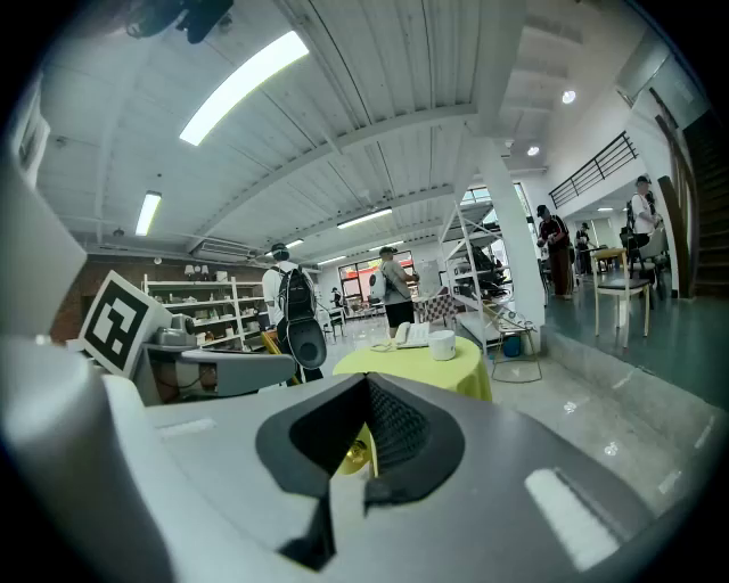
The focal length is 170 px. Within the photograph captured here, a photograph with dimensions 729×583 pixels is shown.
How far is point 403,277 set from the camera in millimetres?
2276

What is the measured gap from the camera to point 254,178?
187.9 cm

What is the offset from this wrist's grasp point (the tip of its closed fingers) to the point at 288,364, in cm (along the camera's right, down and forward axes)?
(-6.5, 1.7, 3.4)

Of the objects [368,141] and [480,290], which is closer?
[368,141]

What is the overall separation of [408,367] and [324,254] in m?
4.67

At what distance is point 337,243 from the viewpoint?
491.2 centimetres

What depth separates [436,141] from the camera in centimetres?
179.9

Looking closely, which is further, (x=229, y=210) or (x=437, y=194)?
(x=437, y=194)

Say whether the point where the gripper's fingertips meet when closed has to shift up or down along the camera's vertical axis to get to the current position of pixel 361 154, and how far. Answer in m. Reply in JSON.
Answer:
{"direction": "up", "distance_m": 1.843}

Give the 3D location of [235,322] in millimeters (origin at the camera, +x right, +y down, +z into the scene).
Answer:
(-3264, 860, 3587)

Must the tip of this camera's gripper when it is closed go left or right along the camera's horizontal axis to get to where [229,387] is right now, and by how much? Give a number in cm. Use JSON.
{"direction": "left", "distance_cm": 10.1}

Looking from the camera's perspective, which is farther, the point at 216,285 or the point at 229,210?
the point at 216,285

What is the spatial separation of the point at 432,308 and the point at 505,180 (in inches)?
72.01

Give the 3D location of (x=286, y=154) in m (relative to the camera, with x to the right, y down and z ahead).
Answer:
(-0.987, -1.637, 1.667)

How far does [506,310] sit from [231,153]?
3427 mm

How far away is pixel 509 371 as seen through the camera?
1253 mm

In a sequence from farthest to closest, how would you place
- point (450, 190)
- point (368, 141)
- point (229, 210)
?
point (450, 190) → point (229, 210) → point (368, 141)

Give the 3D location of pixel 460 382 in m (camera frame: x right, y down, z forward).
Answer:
(0.253, 0.255, 0.397)

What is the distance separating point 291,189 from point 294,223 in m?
1.24

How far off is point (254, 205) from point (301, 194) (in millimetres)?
848

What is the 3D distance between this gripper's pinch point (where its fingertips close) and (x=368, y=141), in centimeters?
220.6

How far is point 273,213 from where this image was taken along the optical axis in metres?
2.92

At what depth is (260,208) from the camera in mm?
2622

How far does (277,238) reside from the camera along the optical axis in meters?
4.07

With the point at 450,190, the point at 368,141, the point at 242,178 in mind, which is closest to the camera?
the point at 368,141

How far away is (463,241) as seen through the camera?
1.90 metres

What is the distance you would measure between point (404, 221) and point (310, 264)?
9.840 ft
